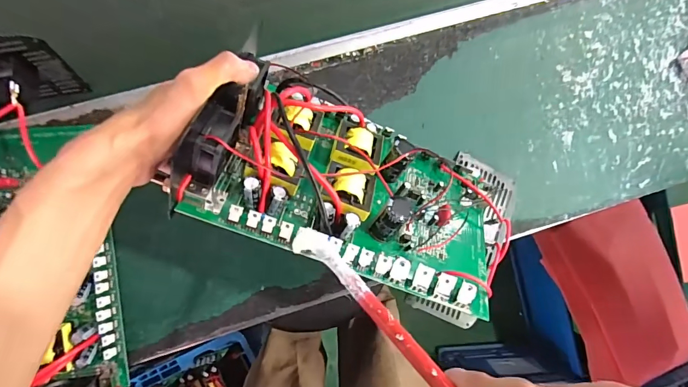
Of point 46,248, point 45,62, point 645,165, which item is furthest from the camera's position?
point 645,165

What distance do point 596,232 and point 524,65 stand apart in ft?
2.497

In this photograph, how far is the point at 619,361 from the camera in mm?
987

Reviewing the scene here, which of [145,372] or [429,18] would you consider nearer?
[429,18]

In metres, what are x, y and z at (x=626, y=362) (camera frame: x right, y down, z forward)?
(0.721, 0.432, 0.996)

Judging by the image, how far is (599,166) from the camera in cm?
49.2

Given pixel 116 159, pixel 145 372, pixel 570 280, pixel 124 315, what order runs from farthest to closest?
pixel 570 280
pixel 145 372
pixel 124 315
pixel 116 159

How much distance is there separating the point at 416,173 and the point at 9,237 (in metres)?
0.342

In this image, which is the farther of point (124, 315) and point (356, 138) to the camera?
point (124, 315)

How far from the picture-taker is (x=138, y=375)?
872mm

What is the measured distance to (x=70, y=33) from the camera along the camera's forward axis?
0.398 meters

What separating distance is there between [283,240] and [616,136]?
43.9 cm

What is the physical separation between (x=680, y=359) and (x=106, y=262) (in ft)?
4.473

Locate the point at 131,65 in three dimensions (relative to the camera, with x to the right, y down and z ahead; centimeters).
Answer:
(-22.5, -13.6, 41.3)

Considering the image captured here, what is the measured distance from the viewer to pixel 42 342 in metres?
0.223

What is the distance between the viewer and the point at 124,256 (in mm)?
427

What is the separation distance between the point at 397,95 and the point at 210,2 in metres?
0.227

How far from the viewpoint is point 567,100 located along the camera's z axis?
0.475 meters

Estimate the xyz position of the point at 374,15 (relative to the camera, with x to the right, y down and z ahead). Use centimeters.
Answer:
(3.5, -20.8, 45.5)

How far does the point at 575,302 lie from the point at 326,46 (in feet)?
3.090

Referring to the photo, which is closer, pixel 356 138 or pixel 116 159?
pixel 116 159

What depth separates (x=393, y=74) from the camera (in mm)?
443

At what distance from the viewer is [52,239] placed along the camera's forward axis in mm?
222
